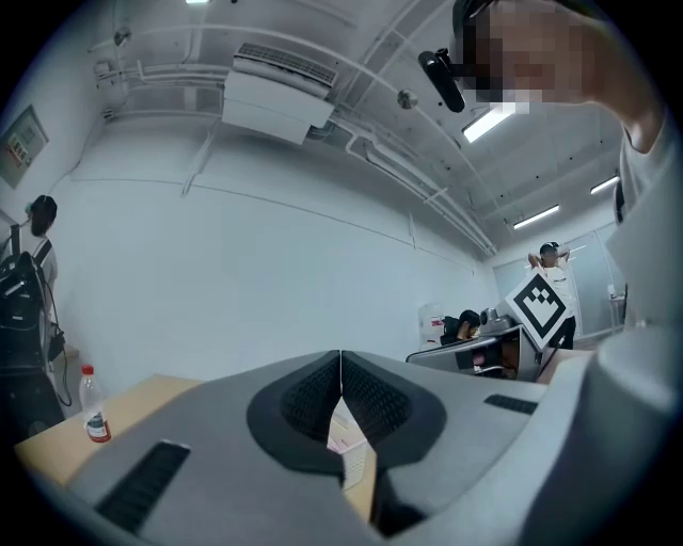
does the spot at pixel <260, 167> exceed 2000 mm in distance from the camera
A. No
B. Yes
A.
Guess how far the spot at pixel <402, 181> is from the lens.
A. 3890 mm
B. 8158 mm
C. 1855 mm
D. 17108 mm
C.
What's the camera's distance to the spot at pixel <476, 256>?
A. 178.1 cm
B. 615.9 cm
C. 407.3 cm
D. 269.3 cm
C.
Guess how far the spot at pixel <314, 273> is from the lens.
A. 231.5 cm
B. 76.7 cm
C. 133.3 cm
C.
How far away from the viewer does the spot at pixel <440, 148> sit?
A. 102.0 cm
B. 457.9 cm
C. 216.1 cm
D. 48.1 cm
C.
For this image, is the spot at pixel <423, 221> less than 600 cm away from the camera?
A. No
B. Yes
B.
